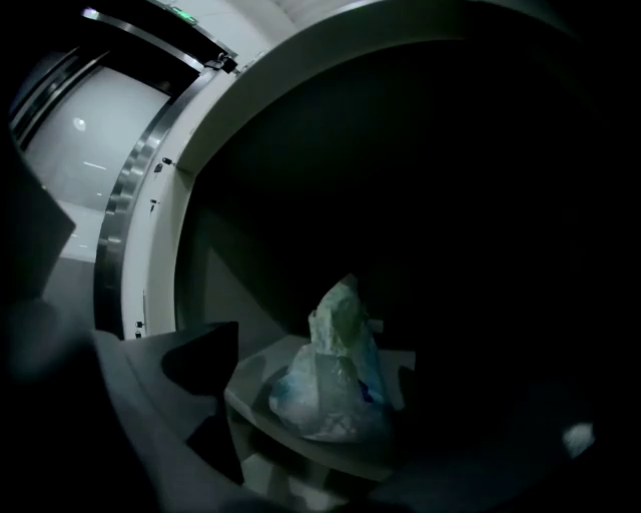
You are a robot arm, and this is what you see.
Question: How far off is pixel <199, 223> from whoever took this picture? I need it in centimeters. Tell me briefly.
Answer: Approximately 15.2cm.

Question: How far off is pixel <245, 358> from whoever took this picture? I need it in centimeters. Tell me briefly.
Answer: Approximately 16.6cm.

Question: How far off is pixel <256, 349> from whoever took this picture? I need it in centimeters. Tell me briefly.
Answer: Approximately 18.7cm.

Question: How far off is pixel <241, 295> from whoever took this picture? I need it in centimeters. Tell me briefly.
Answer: Approximately 19.2cm.

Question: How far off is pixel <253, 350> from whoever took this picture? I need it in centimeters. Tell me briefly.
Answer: Approximately 18.3cm.

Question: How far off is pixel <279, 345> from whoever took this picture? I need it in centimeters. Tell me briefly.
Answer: Approximately 20.8cm.

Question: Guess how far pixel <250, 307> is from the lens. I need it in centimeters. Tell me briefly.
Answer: It's about 20.1cm away.

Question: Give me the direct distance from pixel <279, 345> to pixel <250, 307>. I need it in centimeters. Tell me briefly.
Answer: Close to 7.4cm.

